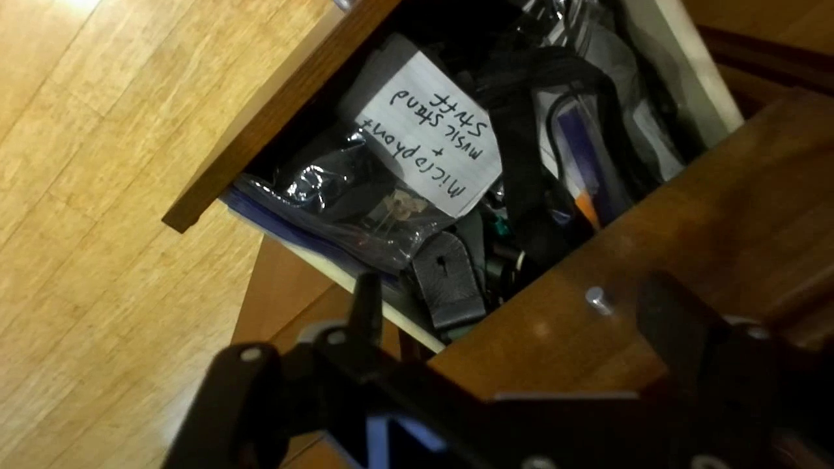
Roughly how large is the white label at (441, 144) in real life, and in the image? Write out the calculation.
Physical size ≈ 13.2 cm
Edge pixels: (362, 70), (488, 188)
Size in the image = √((488 - 362)² + (188 - 70)²) = 173 px
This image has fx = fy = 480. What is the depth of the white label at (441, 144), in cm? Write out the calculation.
Distance = focal length × physical size / size in the image = 480 × 13.2 / 173 = 36.6 cm
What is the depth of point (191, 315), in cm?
151.8
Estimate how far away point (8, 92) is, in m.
1.12
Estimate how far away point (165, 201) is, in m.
1.31
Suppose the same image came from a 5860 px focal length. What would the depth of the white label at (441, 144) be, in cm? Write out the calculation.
Distance = focal length × physical size / size in the image = 5860 × 13.2 / 173 = 447.1 cm
